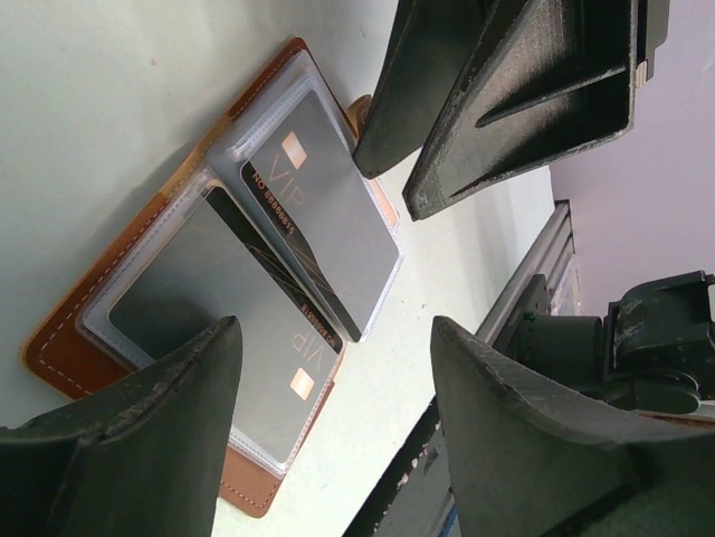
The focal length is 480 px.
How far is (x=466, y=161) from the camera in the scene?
16.7cm

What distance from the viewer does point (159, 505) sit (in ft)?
0.263

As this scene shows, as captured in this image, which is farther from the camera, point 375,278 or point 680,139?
point 680,139

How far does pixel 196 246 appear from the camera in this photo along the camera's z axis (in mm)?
140

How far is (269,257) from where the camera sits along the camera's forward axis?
0.164 metres

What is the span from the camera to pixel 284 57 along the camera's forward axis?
0.188 meters

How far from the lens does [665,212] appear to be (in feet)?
2.018

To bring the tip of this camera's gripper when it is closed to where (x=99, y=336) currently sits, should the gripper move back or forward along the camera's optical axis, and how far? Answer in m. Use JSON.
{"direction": "back", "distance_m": 0.029}

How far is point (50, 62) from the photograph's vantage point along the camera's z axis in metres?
0.119

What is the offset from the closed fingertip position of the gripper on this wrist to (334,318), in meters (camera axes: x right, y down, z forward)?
(-0.002, 0.001, 0.041)

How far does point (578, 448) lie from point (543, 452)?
1.1cm

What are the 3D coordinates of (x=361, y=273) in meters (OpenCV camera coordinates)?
(0.001, 0.002, 0.201)

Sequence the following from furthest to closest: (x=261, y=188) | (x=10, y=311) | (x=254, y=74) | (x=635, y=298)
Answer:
(x=635, y=298) → (x=254, y=74) → (x=261, y=188) → (x=10, y=311)

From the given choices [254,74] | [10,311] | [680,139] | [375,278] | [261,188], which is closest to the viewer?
[10,311]

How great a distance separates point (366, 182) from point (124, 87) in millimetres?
101

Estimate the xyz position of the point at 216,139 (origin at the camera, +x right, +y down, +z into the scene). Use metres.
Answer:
(-0.047, -0.043, 0.157)

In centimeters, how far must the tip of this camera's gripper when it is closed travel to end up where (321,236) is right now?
4.5

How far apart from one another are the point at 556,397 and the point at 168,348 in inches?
3.93

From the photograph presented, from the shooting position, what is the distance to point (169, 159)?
14.7 cm

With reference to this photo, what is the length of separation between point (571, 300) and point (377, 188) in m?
0.482

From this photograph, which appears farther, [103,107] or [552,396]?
[103,107]

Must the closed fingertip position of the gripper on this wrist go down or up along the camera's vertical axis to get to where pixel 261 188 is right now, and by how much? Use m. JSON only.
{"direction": "up", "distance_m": 0.045}

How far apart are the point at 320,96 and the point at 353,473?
16.5 cm

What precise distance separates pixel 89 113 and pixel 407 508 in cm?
23.5

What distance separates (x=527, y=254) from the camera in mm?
492

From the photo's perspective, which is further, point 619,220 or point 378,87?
point 619,220

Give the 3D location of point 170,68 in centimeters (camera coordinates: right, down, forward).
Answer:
(-5.9, -6.3, 14.9)
